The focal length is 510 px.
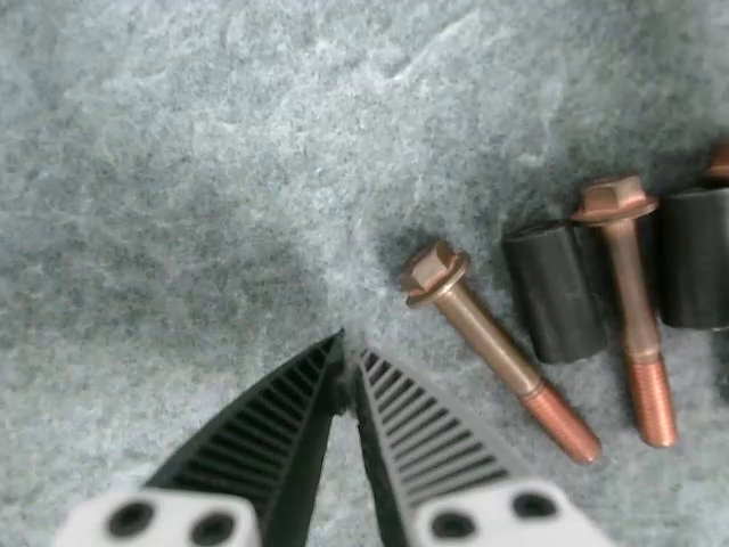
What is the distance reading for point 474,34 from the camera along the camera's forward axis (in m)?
0.13

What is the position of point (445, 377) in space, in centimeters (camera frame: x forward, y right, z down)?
(14.6, 2.3, 3.0)

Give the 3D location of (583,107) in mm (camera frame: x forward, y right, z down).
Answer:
(134, 57, -43)

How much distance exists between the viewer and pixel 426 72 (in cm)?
13.6

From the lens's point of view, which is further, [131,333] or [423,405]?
[131,333]

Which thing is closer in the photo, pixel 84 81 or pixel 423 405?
pixel 423 405

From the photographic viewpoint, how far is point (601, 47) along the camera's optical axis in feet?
0.43

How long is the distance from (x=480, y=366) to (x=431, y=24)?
9.3 centimetres

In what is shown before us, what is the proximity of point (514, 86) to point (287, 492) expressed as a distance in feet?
0.37

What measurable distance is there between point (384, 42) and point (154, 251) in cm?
8.5

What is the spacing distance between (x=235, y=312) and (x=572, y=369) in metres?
0.10

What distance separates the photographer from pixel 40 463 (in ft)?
0.51

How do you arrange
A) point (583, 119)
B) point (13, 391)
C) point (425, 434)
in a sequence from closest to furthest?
point (425, 434) < point (583, 119) < point (13, 391)

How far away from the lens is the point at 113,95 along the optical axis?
141 mm

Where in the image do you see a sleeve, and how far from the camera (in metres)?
(553, 290), 0.128 metres

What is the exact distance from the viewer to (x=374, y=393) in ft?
0.34

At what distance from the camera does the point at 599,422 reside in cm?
14.5

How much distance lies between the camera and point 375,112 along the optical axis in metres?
0.14
